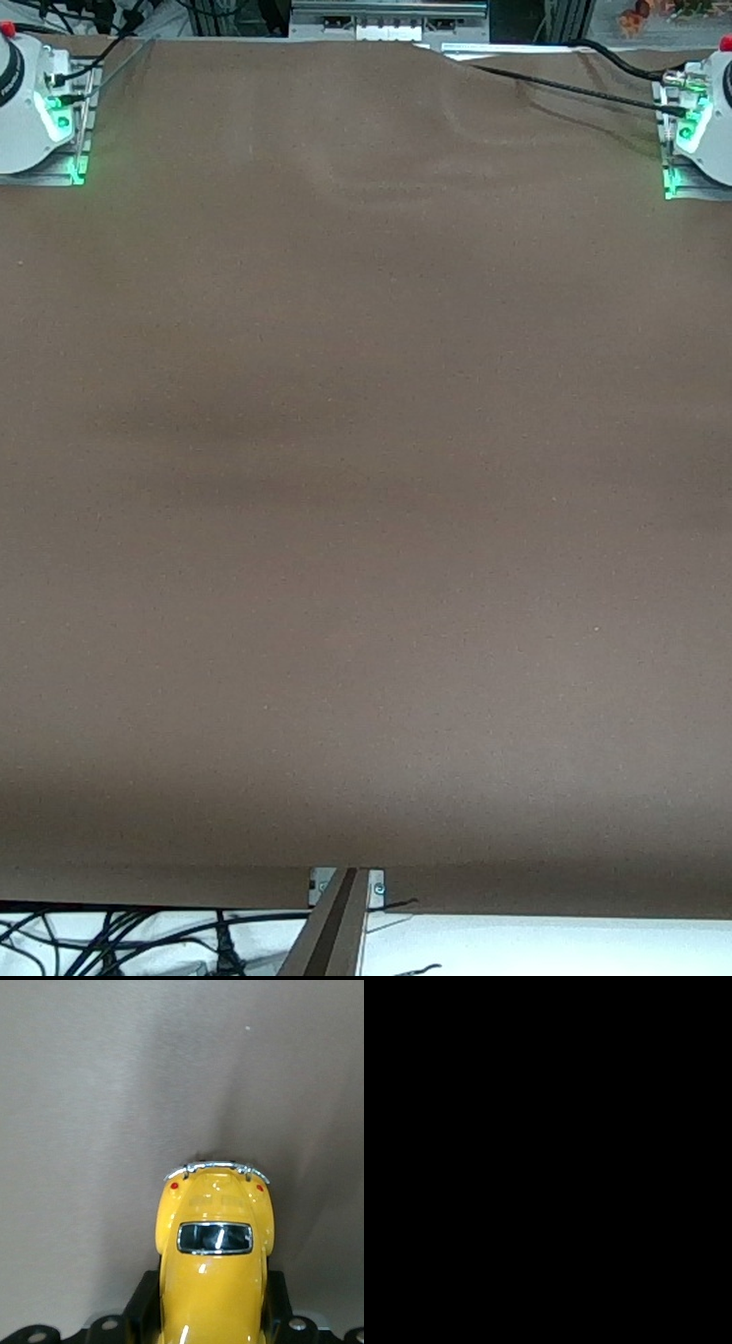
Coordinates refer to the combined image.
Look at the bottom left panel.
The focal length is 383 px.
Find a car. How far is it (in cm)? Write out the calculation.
Position in the image: (212, 1233)
Edges: (160, 1270), (265, 1271)
Size in the image = √((265 − 160)² + (1271 − 1270)²) = 105 px
Physical size ≈ 3.8 cm
Depth = focal length × physical size / size in the image = 383 × 3.8 / 105 = 13.9 cm
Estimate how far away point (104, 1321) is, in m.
0.117
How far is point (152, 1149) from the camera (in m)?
0.161
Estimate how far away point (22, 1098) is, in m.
0.155
